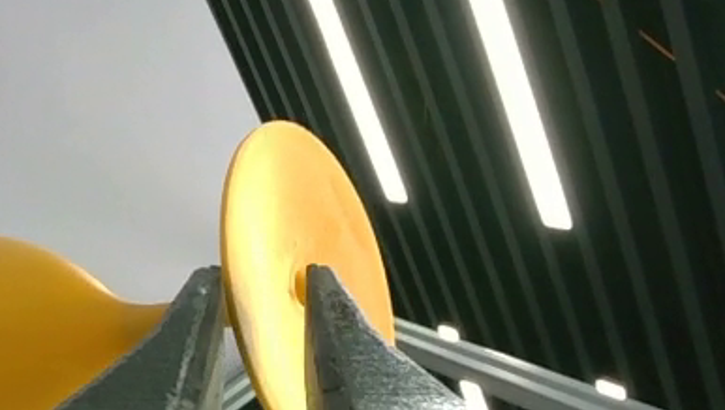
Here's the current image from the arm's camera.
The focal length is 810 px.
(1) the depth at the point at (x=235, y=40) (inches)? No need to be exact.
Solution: 121 inches
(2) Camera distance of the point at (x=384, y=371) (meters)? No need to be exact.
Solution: 0.09 meters
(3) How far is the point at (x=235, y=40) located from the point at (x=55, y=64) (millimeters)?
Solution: 2285 millimeters
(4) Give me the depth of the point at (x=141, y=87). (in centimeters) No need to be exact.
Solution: 89 centimeters
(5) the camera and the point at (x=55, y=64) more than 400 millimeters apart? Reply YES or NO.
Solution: YES
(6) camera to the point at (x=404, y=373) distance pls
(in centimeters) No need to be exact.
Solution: 9 centimeters
